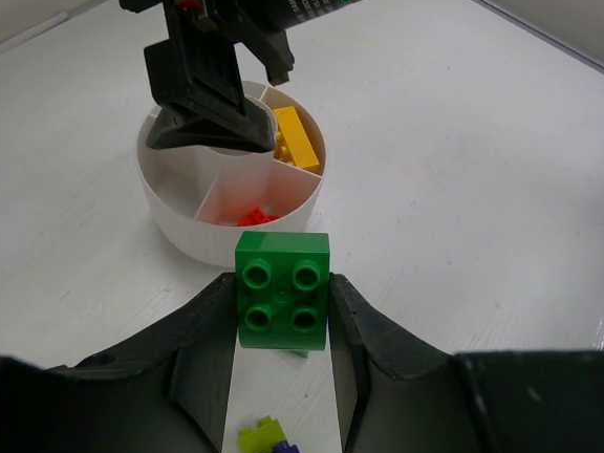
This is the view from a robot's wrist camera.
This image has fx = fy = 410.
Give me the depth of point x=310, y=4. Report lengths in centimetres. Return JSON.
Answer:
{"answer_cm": 18.2}
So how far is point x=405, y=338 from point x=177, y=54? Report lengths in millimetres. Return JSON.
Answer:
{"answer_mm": 122}
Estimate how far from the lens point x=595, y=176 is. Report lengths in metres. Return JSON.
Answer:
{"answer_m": 0.507}
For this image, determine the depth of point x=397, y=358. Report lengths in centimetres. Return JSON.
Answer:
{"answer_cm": 7.3}
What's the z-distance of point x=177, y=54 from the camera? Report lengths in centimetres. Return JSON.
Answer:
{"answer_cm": 14.5}
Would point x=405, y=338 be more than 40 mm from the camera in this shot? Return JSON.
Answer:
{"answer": true}
